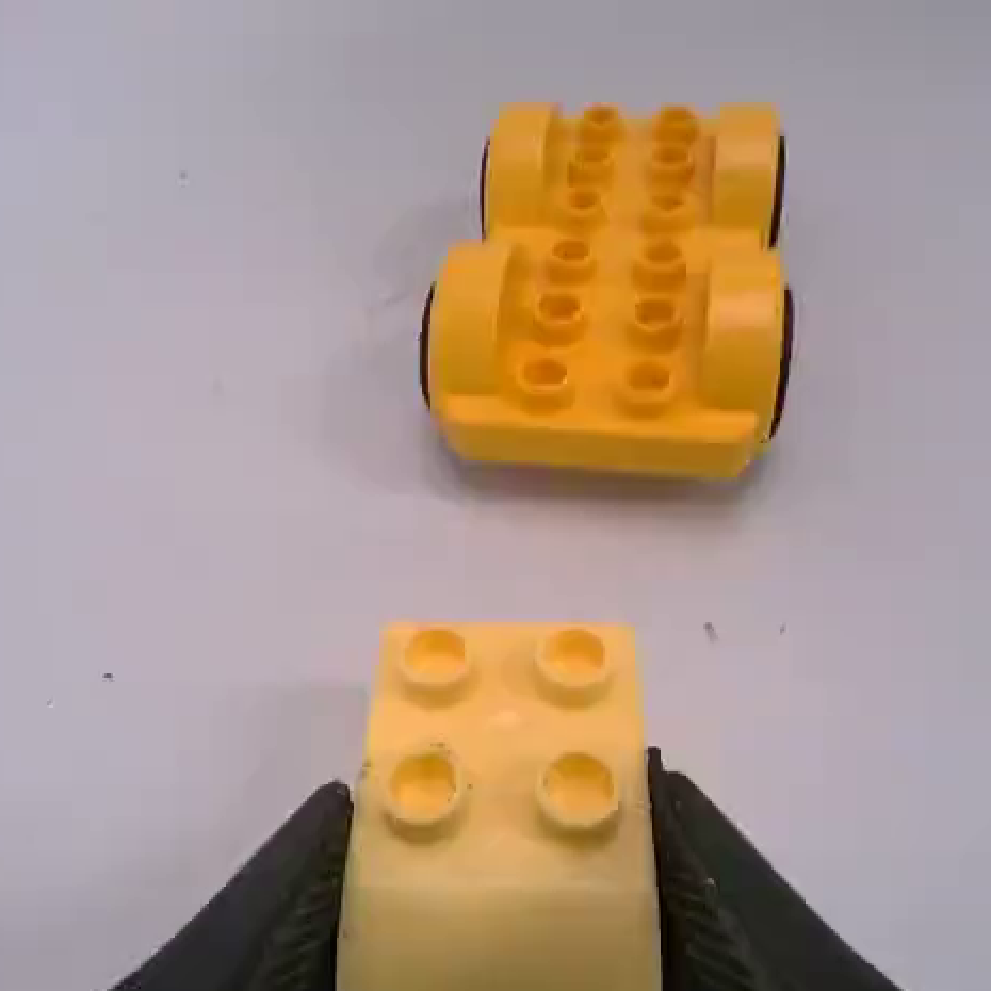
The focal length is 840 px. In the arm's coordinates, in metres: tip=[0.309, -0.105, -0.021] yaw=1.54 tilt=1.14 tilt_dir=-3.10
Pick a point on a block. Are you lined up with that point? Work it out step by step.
Block: pixel (504, 872)
Spot straight below the gripper: (504, 821)
Offset right in the image: about 0.000 m
Offset up in the image: about -0.008 m
Image right, in the arm's axes = (cos(yaw), sin(yaw)) = (cos(1.54), sin(1.54)) = (0.031, 1.000)
Image up, in the arm's axes = (-sin(yaw), cos(yaw)) = (-1.000, 0.031)
Move = offset right * image right + offset up * image up = 0.000 * (0.031, 1.000) + (-0.008) * (-1.000, 0.031) = (0.008, 0.000) m
Goal = tip + move = (0.309, -0.105) + (0.008, 0.000) = (0.317, -0.105) m
Distance to move = sqrt(0.008^2 + 0.000^2) = 0.008 m
Lined up (within 0.02 m)? 0.008 < 0.02, so yes
